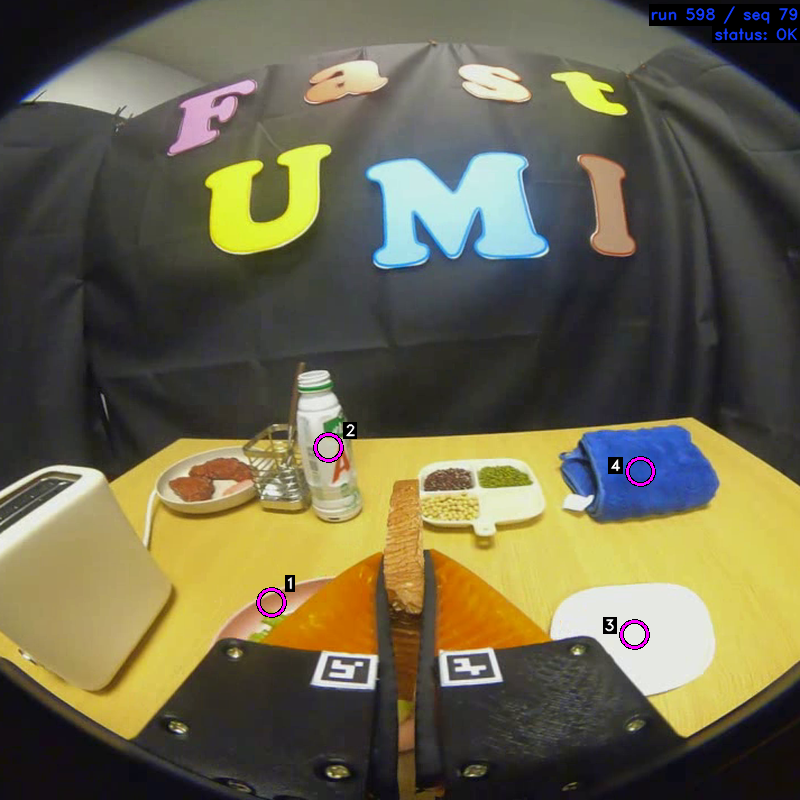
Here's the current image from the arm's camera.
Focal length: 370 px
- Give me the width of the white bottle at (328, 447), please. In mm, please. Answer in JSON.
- {"answer_mm": 62}
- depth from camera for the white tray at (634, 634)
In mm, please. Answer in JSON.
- {"answer_mm": 199}
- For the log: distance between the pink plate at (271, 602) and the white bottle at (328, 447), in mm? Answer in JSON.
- {"answer_mm": 197}
